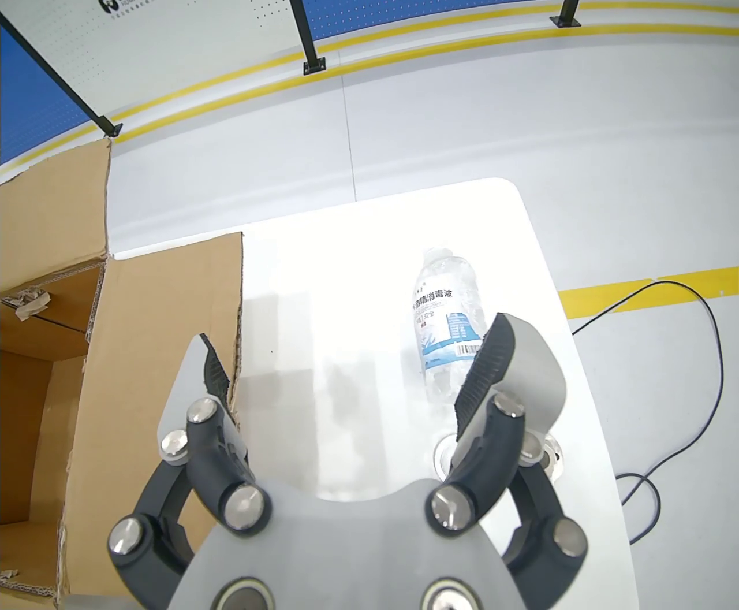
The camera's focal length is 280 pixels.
Check if the spot at pixel (284, 364) is closer to camera than the spot at pixel (402, 425). -> no
The spot at pixel (622, 442): less than 70 in from camera? -> yes
dist the bottle at (445, 320) to the spot at pixel (132, 237)? -> ~66.7 in
How far do you reckon the spot at pixel (279, 451) is from the spot at pixel (369, 20)? -> ~83.0 in
What depth would a depth sensor at the camera report for the bottle at (445, 320)? -> ~10.1 in
What's the distance to the spot at pixel (316, 122) from the camera position? -> ~55.6 in
I'd like the distance from the camera to the spot at pixel (369, 20). -> ~55.3 in
